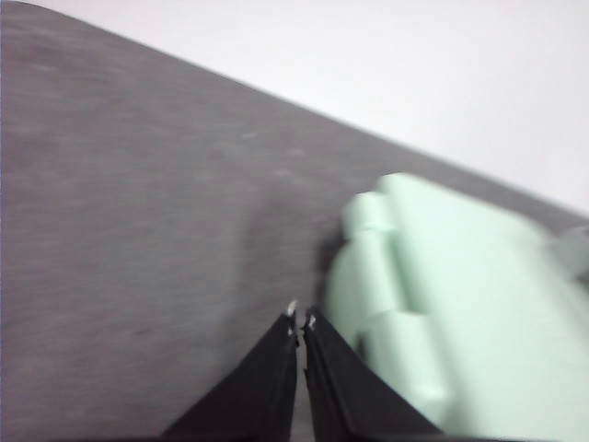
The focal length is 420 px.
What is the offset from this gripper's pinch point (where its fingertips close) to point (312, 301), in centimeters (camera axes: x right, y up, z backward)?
(0.7, -3.2, -19.6)

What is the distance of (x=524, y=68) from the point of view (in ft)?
2.280

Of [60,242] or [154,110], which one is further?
[154,110]

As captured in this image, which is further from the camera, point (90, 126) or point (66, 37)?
point (66, 37)

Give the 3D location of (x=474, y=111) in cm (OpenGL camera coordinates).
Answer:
(30.1, 19.1, -73.1)

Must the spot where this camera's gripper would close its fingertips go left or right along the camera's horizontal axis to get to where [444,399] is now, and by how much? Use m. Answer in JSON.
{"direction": "right", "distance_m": 0.061}

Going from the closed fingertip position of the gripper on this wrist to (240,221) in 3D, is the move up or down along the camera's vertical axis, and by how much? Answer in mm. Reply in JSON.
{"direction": "up", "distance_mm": 30}

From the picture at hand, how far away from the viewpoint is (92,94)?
44.9cm

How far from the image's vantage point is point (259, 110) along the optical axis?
0.616 m

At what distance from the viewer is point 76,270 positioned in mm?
256

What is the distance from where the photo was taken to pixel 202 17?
624mm

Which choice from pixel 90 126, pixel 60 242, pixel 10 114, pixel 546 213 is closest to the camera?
pixel 60 242

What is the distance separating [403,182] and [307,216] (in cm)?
11.0

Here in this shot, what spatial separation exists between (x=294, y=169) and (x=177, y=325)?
0.925ft

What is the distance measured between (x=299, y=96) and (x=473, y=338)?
0.564 meters

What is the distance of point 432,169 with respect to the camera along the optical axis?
716 millimetres

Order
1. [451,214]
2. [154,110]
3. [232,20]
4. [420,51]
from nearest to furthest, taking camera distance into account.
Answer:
1. [451,214]
2. [154,110]
3. [232,20]
4. [420,51]

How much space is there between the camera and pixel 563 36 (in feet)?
2.200

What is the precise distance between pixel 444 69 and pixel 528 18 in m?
0.141

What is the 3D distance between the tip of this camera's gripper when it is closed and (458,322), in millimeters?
123

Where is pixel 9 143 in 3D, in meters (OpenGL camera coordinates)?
(-0.228, 0.061, -0.327)

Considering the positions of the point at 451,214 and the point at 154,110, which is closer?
the point at 451,214

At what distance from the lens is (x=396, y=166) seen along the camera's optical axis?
65.5 cm

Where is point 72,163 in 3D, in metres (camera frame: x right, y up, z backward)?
(-0.184, 0.047, -0.338)

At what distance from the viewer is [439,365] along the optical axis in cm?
19.5

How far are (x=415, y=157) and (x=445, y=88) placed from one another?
123 mm

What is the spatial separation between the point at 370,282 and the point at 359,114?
0.526 meters
